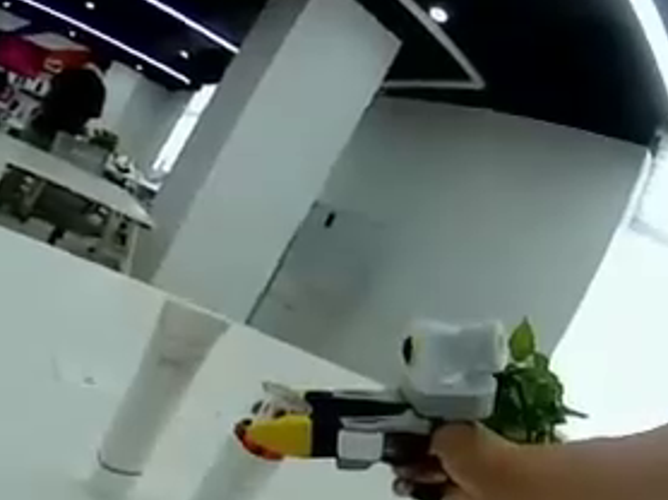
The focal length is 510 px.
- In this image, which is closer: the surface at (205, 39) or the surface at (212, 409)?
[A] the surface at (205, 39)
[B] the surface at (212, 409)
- [B]
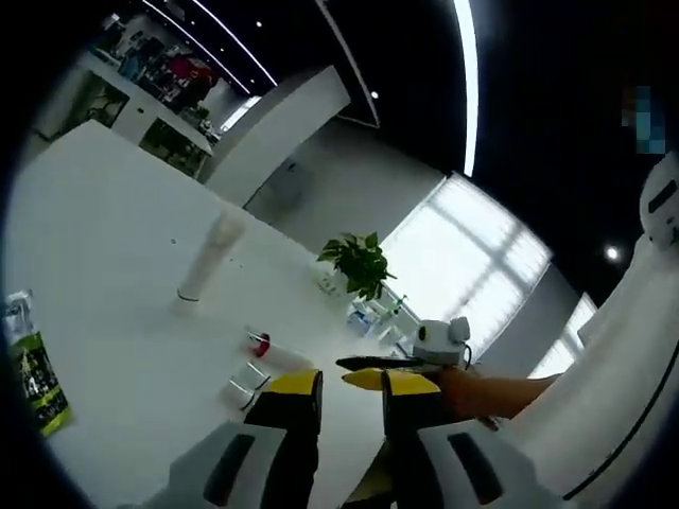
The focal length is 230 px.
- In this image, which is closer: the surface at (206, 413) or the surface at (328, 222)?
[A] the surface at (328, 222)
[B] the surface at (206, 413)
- [B]
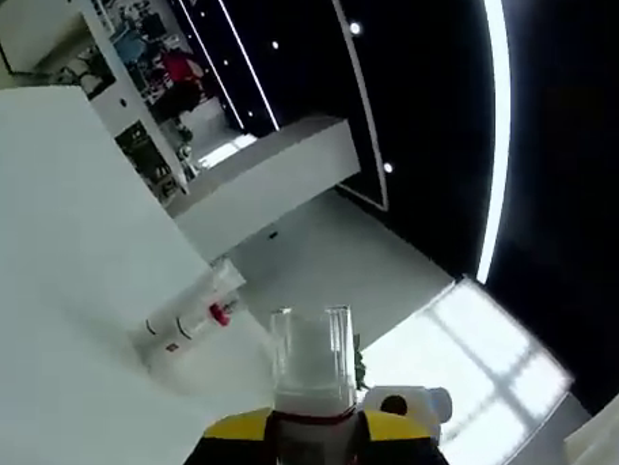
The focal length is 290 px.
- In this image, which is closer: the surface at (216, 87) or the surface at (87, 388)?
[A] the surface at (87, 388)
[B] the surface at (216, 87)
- [A]
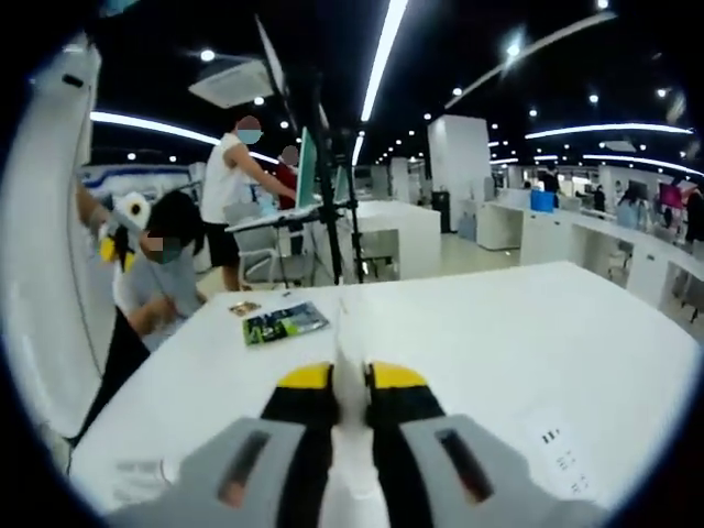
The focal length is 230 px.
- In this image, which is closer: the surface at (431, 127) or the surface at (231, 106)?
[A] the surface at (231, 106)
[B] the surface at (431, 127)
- [A]
